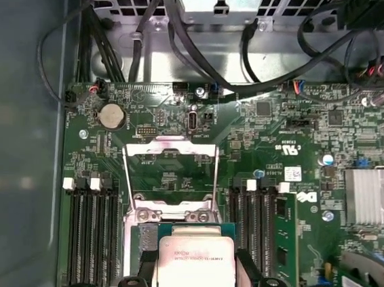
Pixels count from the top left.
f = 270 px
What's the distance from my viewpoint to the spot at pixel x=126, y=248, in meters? Around 0.204 m.
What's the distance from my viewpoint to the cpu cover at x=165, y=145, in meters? Around 0.216 m.
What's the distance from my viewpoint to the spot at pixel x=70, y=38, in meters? Around 0.232 m.
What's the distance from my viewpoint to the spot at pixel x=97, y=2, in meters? Around 0.218 m.
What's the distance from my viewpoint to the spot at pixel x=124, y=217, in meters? Around 0.203 m.
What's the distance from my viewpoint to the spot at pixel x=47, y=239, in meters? Around 0.193 m.
